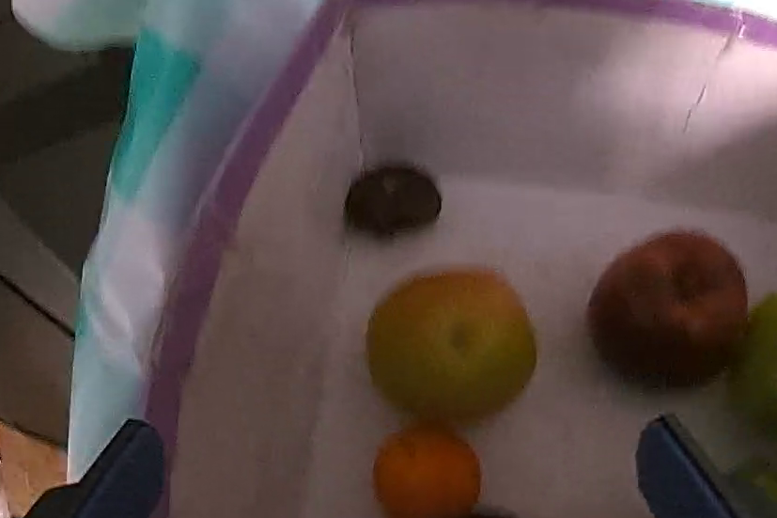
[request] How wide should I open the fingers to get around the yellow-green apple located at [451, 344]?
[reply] ~61 mm.
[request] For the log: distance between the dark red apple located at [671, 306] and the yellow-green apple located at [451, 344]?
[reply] ~83 mm.
